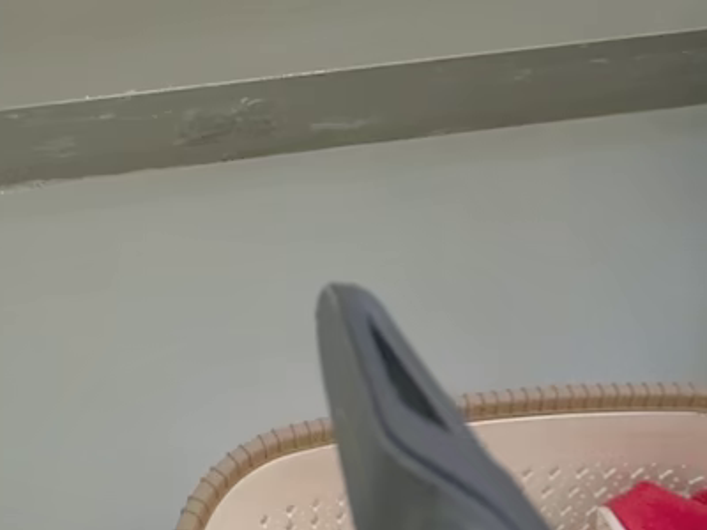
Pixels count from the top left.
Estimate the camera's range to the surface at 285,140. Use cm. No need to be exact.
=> Depth: 68 cm.
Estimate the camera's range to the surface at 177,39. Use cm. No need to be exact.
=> Depth: 67 cm.
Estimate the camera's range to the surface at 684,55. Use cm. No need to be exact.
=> Depth: 74 cm.
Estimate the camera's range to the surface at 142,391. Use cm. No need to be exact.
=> Depth: 53 cm.
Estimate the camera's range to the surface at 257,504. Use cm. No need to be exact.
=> Depth: 37 cm.
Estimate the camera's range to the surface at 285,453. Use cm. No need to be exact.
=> Depth: 36 cm.
